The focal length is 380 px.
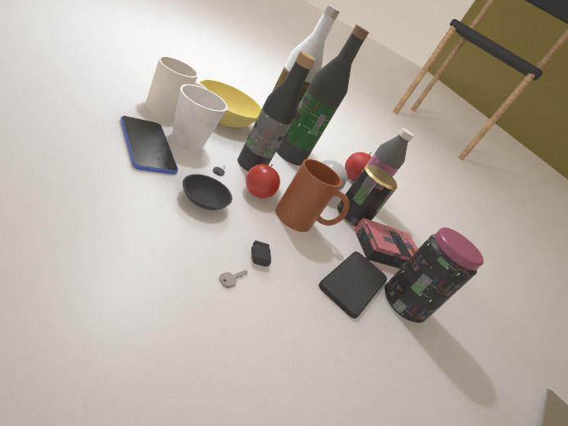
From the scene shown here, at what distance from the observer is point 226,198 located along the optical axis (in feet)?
1.963

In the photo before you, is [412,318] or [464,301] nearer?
[412,318]

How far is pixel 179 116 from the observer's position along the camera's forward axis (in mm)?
649

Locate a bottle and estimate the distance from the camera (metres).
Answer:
(321, 102), 0.768 metres

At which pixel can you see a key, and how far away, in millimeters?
[230,278], 487 millimeters

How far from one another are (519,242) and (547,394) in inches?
27.84

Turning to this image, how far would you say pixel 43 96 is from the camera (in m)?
0.602

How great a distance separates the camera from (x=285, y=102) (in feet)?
2.148

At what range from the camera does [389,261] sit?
27.50 inches

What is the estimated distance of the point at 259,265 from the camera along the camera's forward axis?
536 mm

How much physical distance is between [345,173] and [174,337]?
0.497 m

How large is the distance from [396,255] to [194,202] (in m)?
0.373

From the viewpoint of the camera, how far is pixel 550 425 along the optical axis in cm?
55.1

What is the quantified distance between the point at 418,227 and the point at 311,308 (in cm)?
49.7

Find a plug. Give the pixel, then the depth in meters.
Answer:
(260,253), 0.534 meters

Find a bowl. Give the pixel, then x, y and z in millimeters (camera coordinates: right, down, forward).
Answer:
(207, 192), at (-122, -33, 605)

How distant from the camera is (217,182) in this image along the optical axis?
0.612 meters

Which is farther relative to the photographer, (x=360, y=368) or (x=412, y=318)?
(x=412, y=318)

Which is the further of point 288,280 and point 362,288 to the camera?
point 362,288

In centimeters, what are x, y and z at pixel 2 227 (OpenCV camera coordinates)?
(-29.1, 1.4, 39.6)

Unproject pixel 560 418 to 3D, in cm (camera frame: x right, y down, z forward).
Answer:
(42.1, 31.2, 57.6)
